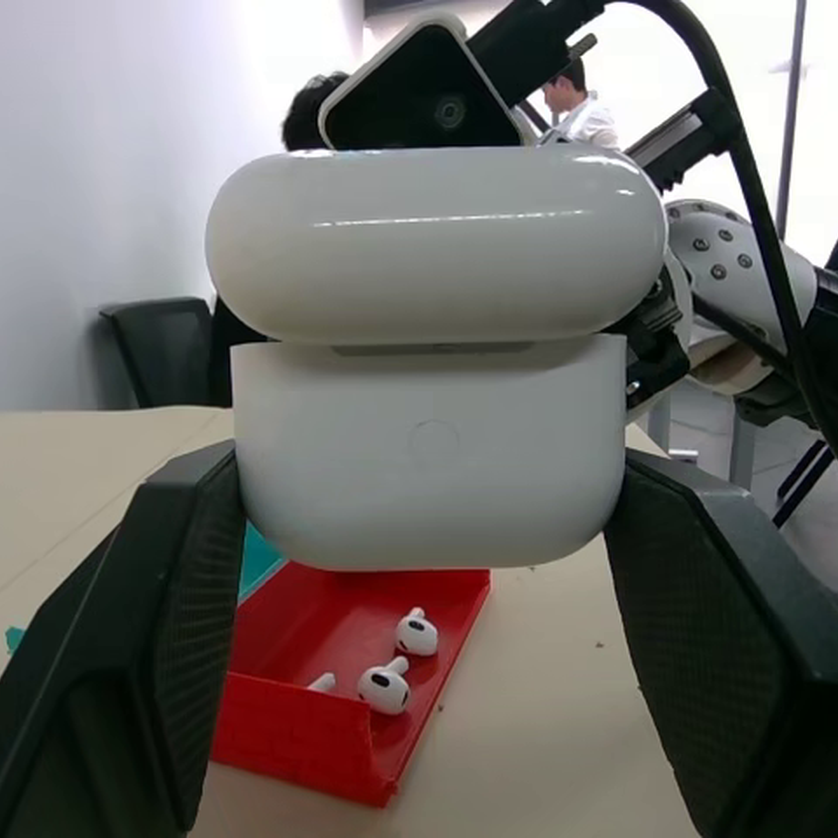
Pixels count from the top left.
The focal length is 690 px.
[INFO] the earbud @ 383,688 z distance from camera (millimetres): 273
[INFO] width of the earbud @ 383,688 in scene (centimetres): 1.9
